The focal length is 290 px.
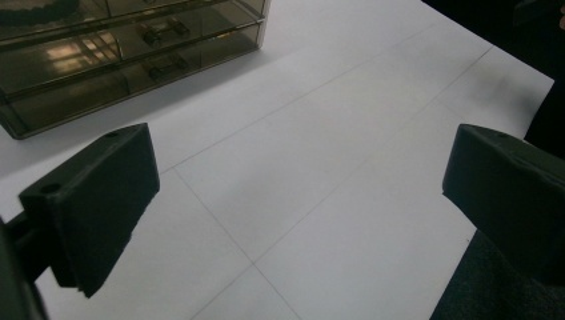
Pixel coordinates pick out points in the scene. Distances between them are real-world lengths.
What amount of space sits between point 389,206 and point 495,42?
46.2cm

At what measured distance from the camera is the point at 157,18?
21.1cm

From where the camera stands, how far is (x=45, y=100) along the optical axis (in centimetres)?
19.3

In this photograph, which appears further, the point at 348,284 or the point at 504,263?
the point at 504,263

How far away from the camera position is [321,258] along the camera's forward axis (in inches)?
7.84

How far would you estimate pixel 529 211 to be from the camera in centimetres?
6.3

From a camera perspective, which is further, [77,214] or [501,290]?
[501,290]

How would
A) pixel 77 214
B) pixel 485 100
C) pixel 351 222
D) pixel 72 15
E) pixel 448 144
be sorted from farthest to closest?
1. pixel 485 100
2. pixel 448 144
3. pixel 351 222
4. pixel 72 15
5. pixel 77 214

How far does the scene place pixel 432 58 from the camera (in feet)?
1.355

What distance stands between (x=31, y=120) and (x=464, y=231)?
0.343 metres

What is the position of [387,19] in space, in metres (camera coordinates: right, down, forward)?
(0.166, -0.220, 0.450)

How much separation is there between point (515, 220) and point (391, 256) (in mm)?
160

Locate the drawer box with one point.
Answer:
(120, 60)

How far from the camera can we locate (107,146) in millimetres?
71

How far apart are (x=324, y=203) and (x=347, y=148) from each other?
6.6cm

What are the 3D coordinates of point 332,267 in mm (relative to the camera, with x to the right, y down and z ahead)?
(35, 74, 197)

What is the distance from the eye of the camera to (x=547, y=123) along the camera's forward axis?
1.278 ft

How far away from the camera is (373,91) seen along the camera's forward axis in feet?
1.081
